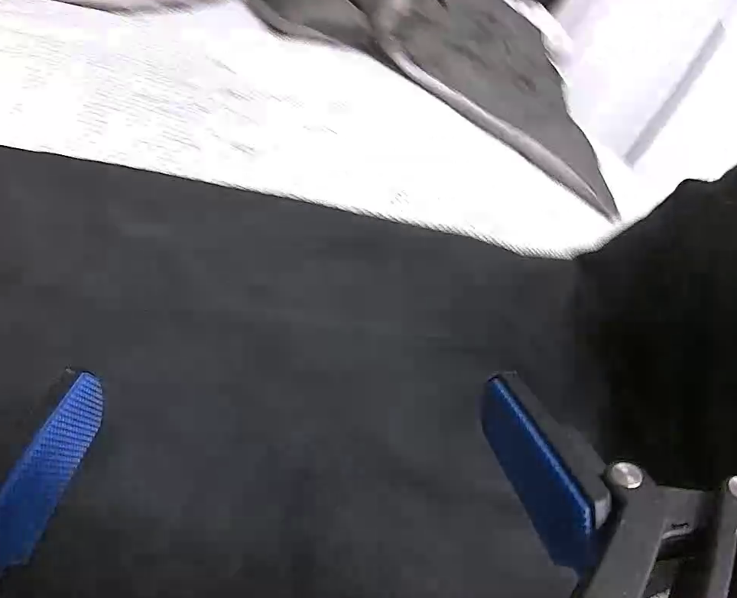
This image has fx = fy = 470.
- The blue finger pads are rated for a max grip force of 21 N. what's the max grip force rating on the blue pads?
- The blue pads are rated for 21 N.
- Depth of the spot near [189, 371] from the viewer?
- The spot near [189, 371] appears at a camera distance of 7.0 inches.
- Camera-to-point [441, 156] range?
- The z-distance from the camera to point [441, 156] is 21.2 inches.
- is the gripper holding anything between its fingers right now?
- No, nothing between them
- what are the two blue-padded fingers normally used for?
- Gripping and picking up objects
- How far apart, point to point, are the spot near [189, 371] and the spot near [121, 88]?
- The estimated distance from the spot near [121, 88] to the spot near [189, 371] is 11.1 inches.
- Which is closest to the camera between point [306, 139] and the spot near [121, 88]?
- Looking at point [306, 139] and the spot near [121, 88], what sits nearer the lens is the spot near [121, 88].
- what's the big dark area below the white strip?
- A plain black surface, looks like fabric
